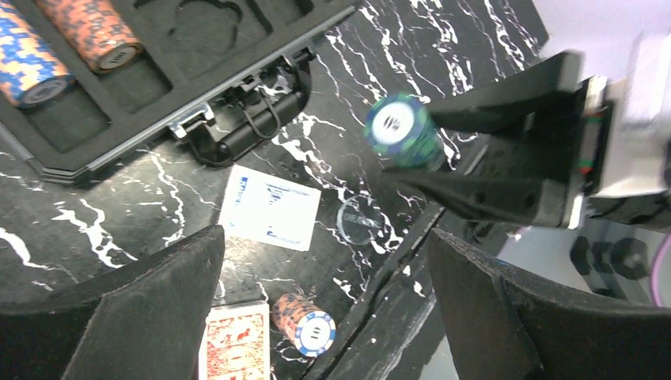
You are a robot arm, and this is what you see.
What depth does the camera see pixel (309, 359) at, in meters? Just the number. 0.375
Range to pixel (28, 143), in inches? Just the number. 8.8
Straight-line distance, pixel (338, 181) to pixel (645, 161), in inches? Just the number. 11.1
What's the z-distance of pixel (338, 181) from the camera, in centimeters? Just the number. 39.7
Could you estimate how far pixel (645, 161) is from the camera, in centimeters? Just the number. 14.3
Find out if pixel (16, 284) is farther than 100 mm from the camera Yes.
